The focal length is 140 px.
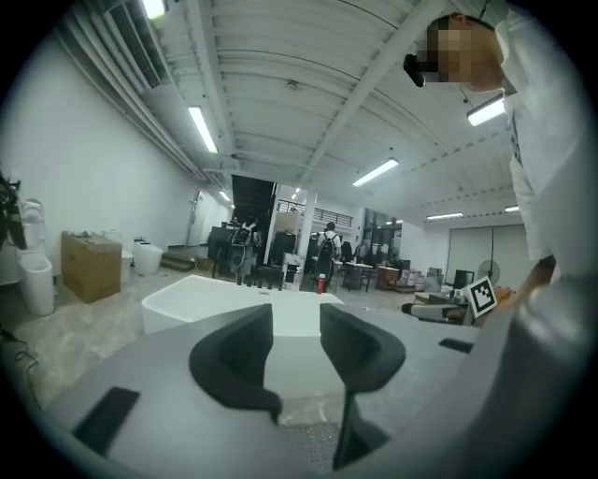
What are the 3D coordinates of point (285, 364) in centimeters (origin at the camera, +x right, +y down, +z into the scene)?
(-8.0, 75.6, 66.1)

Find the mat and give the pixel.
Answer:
[312, 442]

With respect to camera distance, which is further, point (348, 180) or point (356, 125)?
point (348, 180)

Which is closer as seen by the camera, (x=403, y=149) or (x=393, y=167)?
(x=403, y=149)

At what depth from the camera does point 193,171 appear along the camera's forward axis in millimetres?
3146

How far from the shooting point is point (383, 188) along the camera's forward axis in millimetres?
3396

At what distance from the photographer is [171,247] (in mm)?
3311

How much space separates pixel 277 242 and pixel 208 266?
1923 millimetres

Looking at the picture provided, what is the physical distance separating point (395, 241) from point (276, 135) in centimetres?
566.2

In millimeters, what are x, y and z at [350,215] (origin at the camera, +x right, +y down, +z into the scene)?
(2172, -880, 5671)

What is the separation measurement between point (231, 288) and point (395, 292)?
5217 mm

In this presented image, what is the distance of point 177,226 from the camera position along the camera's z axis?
3.417m

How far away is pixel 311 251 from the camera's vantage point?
4.054 meters

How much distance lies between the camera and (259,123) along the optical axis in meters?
1.937

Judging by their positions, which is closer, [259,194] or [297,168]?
[297,168]

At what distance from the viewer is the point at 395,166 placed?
2398 mm

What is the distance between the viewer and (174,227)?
10.795ft

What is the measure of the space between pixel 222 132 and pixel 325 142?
1.947 m
